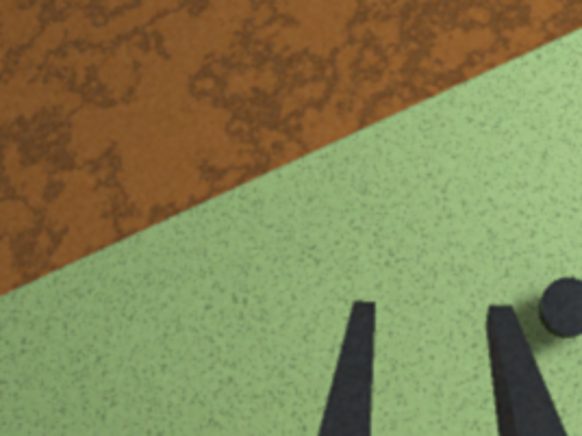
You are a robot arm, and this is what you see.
<question>Can you estimate how far the cap @ (567, 306) is from pixel (5, 391) (centimeters)?</question>
<answer>27.6 centimeters</answer>
<question>What's farther from the viewpoint: pixel (218, 369) or the cap @ (567, 306)?</question>
<answer>Pixel (218, 369)</answer>
<question>I need to know which of pixel (426, 322) and pixel (114, 85) is farther from the camera.</question>
<answer>Pixel (114, 85)</answer>
<question>i need the depth for pixel (5, 391)
Use centimeters.</question>
<answer>34.4 centimeters</answer>
<question>Camera distance of pixel (491, 280) (centimeters)?</question>
<answer>27.4 centimeters</answer>
<question>distance from camera to pixel (131, 239) (centimeters)?</question>
<answer>34.2 centimeters</answer>
